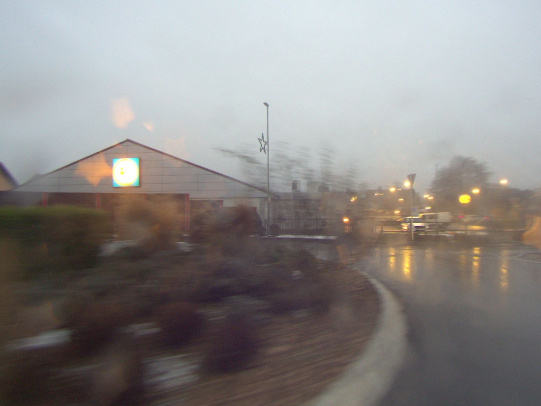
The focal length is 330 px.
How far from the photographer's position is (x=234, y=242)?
7.15 meters

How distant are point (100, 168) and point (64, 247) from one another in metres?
28.8

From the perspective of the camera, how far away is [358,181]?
5.11 metres

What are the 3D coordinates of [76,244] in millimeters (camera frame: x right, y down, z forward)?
(-2924, 609, 5206)

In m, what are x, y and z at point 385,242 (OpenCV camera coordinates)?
(6.50, 2.14, 18.36)

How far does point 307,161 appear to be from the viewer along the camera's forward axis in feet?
17.9

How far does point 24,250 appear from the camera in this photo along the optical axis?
4.77 meters

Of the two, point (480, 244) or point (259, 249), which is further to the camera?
point (480, 244)

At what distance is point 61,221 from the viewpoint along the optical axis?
198 inches

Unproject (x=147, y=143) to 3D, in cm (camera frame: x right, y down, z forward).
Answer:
(-1081, -503, 3005)

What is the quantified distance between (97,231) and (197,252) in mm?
1803

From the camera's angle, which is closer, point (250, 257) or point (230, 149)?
point (230, 149)

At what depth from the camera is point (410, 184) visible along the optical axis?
19.2m

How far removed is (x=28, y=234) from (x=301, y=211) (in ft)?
12.7

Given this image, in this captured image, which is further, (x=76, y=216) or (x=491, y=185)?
(x=491, y=185)

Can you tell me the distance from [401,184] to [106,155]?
31635 millimetres

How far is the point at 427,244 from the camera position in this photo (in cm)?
1811

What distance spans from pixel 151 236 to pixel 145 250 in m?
0.29

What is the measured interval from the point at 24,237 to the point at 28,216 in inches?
11.6

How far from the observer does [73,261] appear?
5.24 meters

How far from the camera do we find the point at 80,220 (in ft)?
17.2

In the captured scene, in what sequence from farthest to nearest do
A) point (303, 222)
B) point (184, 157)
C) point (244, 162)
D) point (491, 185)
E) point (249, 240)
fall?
1. point (491, 185)
2. point (184, 157)
3. point (249, 240)
4. point (303, 222)
5. point (244, 162)

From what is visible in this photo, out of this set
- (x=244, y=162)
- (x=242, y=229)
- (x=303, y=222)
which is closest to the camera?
(x=244, y=162)
